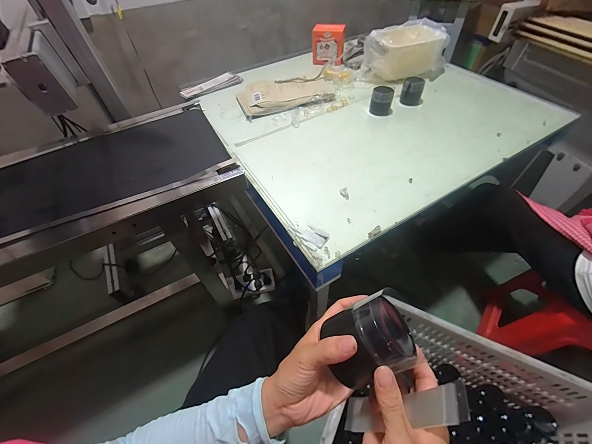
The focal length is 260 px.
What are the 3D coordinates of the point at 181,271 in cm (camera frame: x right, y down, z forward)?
(-51.0, 21.9, 117.1)

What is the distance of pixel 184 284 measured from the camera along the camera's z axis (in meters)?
1.029

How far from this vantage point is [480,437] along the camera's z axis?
69.9 centimetres

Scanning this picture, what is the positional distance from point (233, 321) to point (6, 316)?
0.887m

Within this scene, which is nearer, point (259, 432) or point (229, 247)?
point (259, 432)

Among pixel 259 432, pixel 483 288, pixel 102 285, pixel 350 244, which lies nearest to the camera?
pixel 259 432

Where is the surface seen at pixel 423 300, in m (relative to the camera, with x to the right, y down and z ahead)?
(0.532, 0.326, 1.100)

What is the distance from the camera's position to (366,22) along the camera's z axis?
1611 mm

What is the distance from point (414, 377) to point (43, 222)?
26.31 inches

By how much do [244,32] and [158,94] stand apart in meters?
0.513

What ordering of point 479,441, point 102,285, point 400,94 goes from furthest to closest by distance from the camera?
point 102,285
point 400,94
point 479,441

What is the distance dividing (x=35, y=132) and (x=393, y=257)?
1.574 m

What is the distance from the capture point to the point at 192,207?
581mm

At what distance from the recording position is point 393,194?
64.5 cm

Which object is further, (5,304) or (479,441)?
(5,304)

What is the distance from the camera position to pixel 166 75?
1266 millimetres

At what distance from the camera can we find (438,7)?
1.304 metres

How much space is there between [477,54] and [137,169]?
196.0cm

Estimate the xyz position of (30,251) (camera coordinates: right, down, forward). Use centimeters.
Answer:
(-48.1, 5.3, 47.9)

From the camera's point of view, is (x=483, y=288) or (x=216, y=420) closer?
(x=216, y=420)

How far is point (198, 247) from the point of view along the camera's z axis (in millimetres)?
1244

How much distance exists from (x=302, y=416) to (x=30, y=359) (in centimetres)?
112.8

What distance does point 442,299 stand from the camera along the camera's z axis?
107.5 centimetres
